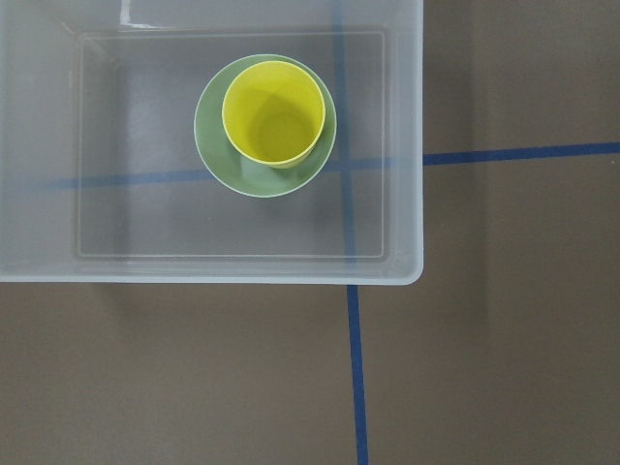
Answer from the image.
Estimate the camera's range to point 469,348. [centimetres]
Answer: around 40.7 centimetres
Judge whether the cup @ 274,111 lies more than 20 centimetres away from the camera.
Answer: yes
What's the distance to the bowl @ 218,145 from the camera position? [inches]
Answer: around 15.0 inches
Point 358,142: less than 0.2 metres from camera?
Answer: no
